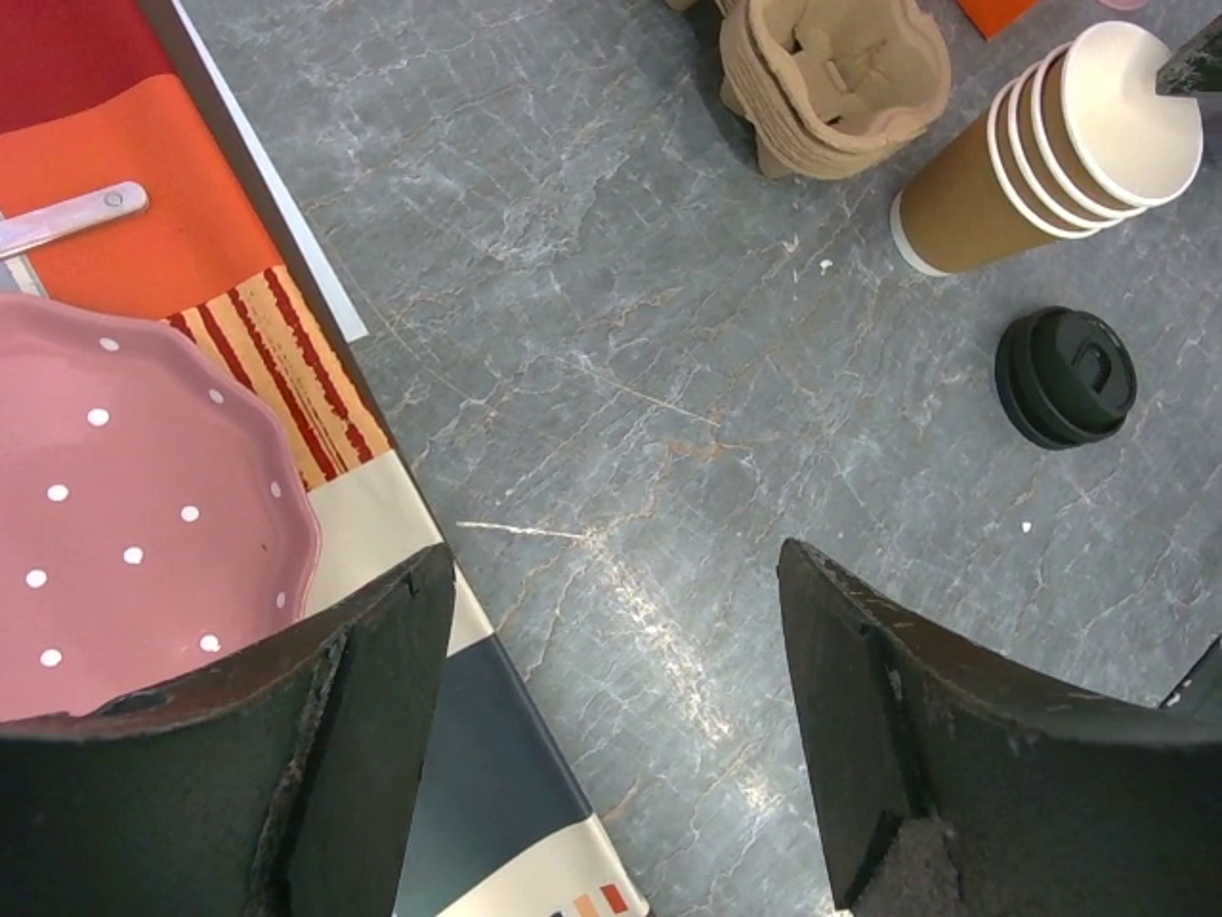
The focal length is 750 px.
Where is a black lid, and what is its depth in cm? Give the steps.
Position in the image: (1064, 377)
Endpoints: (1042, 310), (1087, 445)
Span in the image = √((1087 − 1042)² + (445 − 310)²) = 142 px
Physical span ≈ 8.6 cm
Depth = focal length × physical span / span in the image = 750 × 8.6 / 142 = 45.4 cm
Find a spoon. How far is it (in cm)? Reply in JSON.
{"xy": [67, 211], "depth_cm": 29.8}
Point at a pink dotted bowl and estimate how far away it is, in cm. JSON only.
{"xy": [134, 516], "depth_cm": 29.0}
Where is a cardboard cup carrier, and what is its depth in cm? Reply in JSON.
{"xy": [835, 77], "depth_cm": 41.2}
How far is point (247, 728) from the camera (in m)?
0.068
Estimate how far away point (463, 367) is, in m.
0.353
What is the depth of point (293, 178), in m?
0.338
